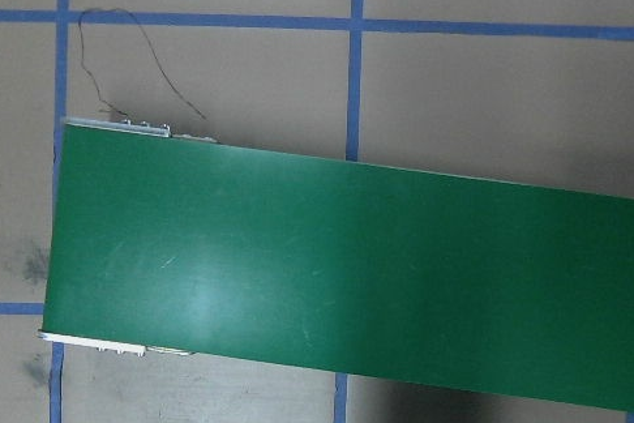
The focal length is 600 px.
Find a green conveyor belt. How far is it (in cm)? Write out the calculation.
Location: (395, 273)
Edge pixels: (389, 378), (417, 172)
Size in the image = sqrt((417 - 389)^2 + (378 - 172)^2) = 208 px
Real size: about 14.7 cm
Distance from the camera = focal length * real size / size in the image = 600 * 14.7 / 208 = 42.4 cm
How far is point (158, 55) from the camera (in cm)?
49.4
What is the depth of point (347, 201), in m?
0.427
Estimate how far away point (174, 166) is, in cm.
42.6
